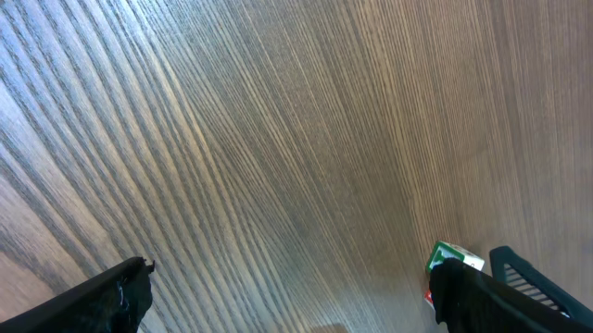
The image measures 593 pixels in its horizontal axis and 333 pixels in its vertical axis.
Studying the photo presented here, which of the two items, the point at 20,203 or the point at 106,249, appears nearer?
the point at 20,203

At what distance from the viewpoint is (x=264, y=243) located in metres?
0.205

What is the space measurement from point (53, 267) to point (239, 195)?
0.342 feet

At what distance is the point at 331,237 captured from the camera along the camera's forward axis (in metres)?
0.226

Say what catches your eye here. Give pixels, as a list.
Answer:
- green-and-white cube (453, 252)

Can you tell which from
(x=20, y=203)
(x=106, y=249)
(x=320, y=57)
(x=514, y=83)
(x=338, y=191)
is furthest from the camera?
(x=514, y=83)

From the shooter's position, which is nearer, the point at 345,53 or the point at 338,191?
the point at 345,53

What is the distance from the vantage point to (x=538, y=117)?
298 mm

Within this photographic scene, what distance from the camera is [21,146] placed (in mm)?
141

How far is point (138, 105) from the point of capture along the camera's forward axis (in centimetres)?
15.6

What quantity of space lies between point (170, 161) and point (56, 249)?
2.87 inches

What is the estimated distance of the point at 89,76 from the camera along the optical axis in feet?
0.475

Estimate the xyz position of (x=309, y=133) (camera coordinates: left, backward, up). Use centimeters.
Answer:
(-0.8, -19.9, 2.2)

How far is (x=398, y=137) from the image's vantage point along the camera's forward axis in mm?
230

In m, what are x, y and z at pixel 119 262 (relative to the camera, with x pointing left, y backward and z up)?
(0.101, -0.170, -0.054)

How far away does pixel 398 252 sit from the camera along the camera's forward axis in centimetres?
25.9

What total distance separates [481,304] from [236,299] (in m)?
0.168

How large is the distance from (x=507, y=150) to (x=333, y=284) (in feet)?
0.699
